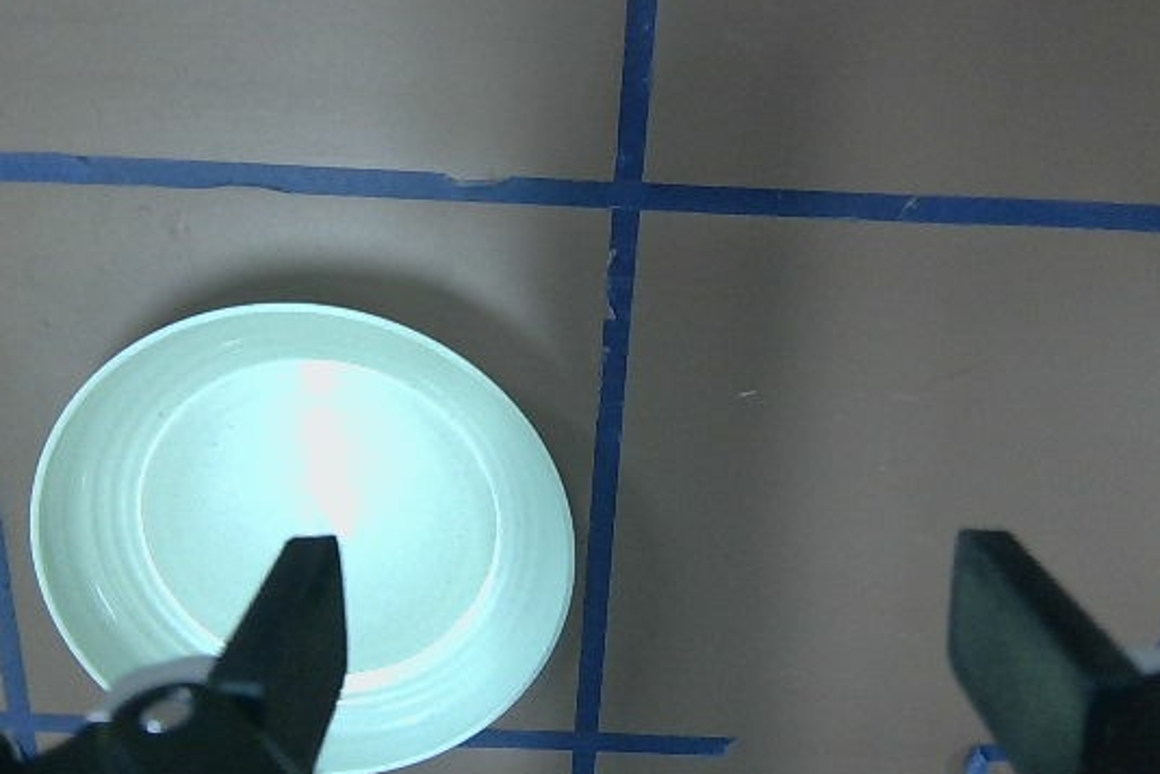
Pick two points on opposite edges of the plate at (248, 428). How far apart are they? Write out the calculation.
Actual span ≈ 19.4 cm
Edge pixels: (55, 426), (560, 629)
Span in the image = √((560 - 55)² + (629 - 426)²) = 544 px
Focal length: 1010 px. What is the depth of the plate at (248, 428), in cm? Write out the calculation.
Depth = focal length × actual span / span in the image = 1010 × 19.4 / 544 = 36.0 cm
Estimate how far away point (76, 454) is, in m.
0.362
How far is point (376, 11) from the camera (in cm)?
33.3
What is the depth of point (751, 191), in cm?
35.4
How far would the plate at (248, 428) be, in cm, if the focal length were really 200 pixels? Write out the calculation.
Depth = focal length × actual span / span in the image = 200 × 19.4 / 544 = 7.1 cm
